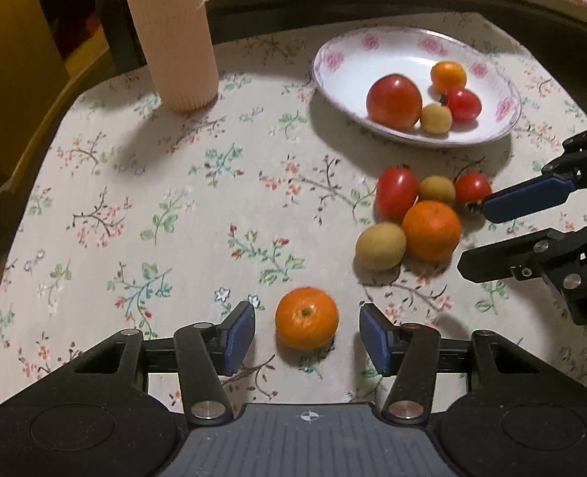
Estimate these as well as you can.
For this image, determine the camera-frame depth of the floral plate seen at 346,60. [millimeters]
about 279 mm
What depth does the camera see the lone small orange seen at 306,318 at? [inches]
about 6.1 in
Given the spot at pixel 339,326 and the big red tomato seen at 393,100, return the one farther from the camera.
the big red tomato seen at 393,100
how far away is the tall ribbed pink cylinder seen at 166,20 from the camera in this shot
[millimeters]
about 196 mm
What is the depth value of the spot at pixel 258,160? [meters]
about 0.241 m
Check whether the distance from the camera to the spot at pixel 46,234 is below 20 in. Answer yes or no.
yes
